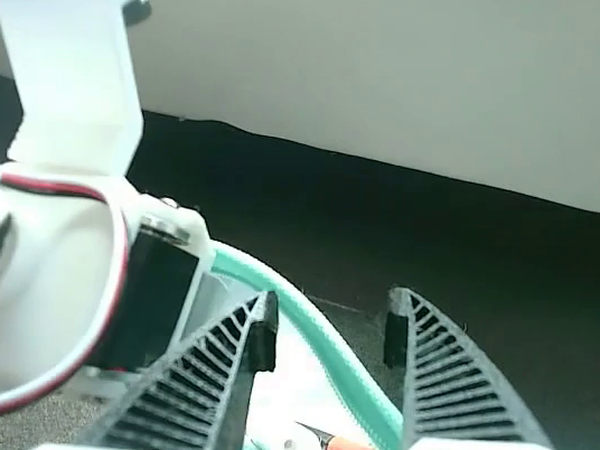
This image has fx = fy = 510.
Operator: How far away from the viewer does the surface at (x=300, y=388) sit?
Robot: Approx. 34.8 cm.
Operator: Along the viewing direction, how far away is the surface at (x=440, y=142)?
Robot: Approx. 43.9 cm.
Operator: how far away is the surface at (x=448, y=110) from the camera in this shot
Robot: Approx. 41.1 cm.
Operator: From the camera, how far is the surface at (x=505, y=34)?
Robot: Approx. 34.4 cm.
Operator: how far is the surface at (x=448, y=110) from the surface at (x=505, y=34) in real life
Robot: Approx. 7.8 cm.
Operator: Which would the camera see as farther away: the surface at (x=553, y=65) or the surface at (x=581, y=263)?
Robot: The surface at (x=581, y=263).
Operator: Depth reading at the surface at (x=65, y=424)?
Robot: Approx. 34.1 cm.
